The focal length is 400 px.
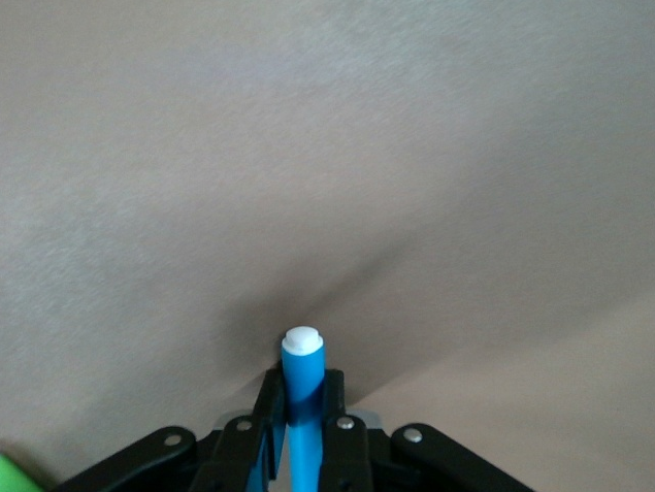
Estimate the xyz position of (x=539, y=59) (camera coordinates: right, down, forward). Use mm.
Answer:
(72, -63, 133)

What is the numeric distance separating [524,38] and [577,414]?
0.495ft

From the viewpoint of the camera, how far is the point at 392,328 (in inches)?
5.95

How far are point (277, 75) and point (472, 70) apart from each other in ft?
0.212

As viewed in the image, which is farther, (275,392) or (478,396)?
(478,396)

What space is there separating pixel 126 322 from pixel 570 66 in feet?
0.586

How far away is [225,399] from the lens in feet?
0.499

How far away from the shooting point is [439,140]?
13.7 cm

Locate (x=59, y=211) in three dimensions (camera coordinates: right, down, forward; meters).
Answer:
(-0.089, -0.011, 0.132)

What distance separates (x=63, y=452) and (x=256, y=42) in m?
0.165

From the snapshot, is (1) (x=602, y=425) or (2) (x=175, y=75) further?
(1) (x=602, y=425)

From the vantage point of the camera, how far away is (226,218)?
0.137 m

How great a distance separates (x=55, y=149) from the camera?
127mm

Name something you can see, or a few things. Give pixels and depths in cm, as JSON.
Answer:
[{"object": "blue marker", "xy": [303, 385], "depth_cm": 13.8}]

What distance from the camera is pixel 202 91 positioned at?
0.127 metres

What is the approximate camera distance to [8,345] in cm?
14.0

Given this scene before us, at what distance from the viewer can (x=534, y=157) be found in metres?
0.141
